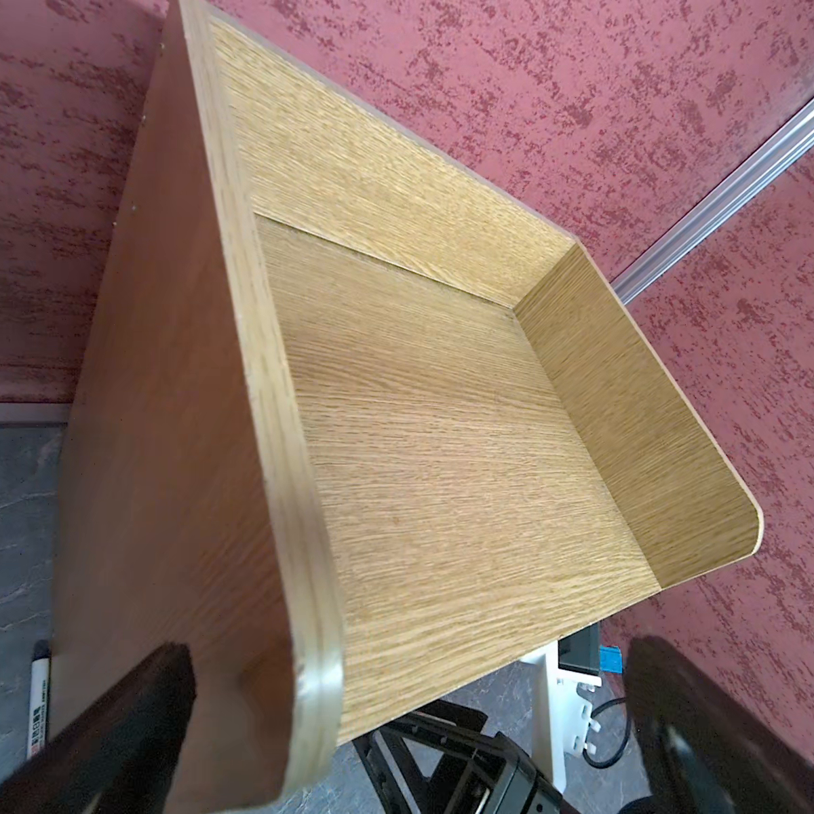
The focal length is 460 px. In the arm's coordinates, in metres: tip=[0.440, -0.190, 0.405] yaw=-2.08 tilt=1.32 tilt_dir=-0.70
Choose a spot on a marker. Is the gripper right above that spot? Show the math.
Marker: at (38, 719)
Spot straight below the gripper: (274, 732)
Gap right in the picture ≈ -0.057 m
Gap up in the picture ≈ 0.052 m
Picture right, in the arm's axes = (cos(yaw), sin(yaw)) = (cos(-2.08), sin(-2.08)) = (-0.487, -0.873)
Picture up, in the arm's axes = (-sin(yaw), cos(yaw)) = (0.873, -0.487)
Move = gap right * picture right + gap up * picture up = -0.057 * (-0.487, -0.873) + 0.052 * (0.873, -0.487) = (0.073, 0.024) m
Goal = tip + move = (0.440, -0.190) + (0.073, 0.024) = (0.513, -0.166) m
Distance to move = sqrt(0.073^2 + 0.024^2) = 0.077 m
Lined up (within 0.02 m)? 0.077 >= 0.02, so no
